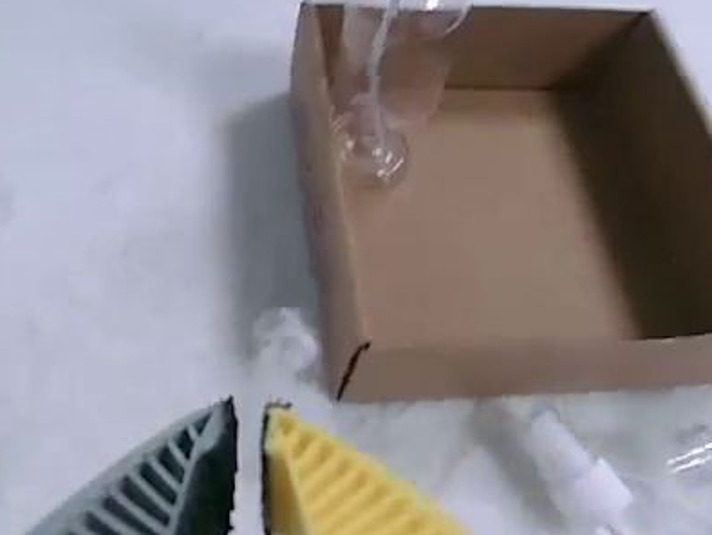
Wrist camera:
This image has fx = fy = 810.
> is the box at (x=680, y=159) behind the bottle at (x=398, y=42) depth-wise
Answer yes or no.
yes
> Measure the bottle at (x=398, y=42) to the spot at pixel (x=347, y=376), straight line. Measure in metres. Just the number.
0.118
> How far away does the spot at pixel (x=154, y=319) sit from the point where this was shot, in metres? Just the number.
0.296
> Work out which of the spot at pixel (x=154, y=159) and the spot at pixel (x=347, y=376) is closer to the camera.
spot at pixel (x=347, y=376)
> For this image, determine the depth of the spot at pixel (x=682, y=225). Measure in metres. Just the number.
0.333
> Is the spot at pixel (x=479, y=447) further away from the camera than the spot at pixel (x=667, y=288)? Answer yes or no.
no
